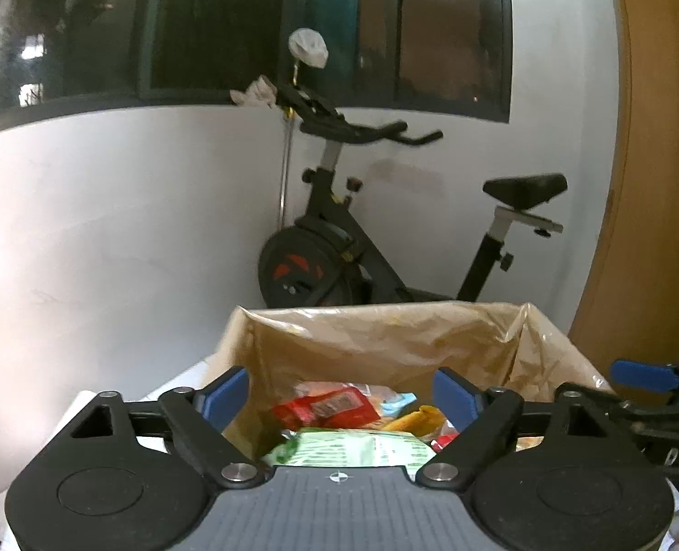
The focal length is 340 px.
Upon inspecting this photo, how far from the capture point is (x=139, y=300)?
0.99 metres

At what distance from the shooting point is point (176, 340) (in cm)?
115.8

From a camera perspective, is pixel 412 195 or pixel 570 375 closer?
pixel 570 375

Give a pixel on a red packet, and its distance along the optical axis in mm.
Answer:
(329, 406), 249 mm

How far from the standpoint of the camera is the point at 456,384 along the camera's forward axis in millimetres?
115

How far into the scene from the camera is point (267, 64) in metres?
1.36

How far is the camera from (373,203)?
135.9 cm

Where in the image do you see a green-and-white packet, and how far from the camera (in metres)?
(352, 450), 0.201 metres

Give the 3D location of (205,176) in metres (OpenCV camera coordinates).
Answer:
(-0.475, -0.357, 1.128)

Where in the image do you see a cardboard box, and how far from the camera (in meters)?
[393, 343], 0.312 meters

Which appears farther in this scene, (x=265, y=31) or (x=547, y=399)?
(x=265, y=31)

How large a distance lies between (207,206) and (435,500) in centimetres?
125.3

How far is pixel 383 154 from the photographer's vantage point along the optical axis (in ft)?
4.16

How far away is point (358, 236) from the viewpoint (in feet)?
3.70

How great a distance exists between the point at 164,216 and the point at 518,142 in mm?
1206

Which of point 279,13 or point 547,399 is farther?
point 279,13

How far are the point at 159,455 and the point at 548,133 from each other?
4.091 feet

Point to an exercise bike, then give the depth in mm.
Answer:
[347,251], 1124 mm

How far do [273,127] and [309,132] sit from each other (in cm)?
58.1

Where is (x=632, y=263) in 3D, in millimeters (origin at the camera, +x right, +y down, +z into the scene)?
(535, -30, 455)

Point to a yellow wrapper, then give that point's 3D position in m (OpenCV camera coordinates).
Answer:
(416, 418), at (0.065, 0.120, 0.267)

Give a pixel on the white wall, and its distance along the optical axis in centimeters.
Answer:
[119,238], 88.0 centimeters

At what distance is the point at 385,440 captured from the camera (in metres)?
0.21
